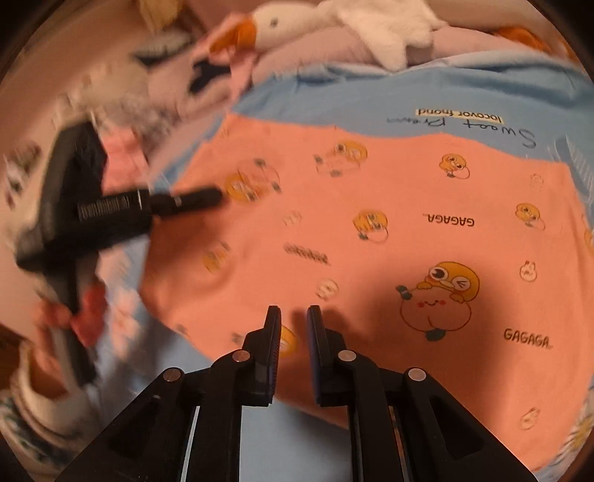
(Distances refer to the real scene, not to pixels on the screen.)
[INFO] range pixel (x=389, y=327) to pixel (x=413, y=229): 64 mm
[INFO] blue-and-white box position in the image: no blue-and-white box visible
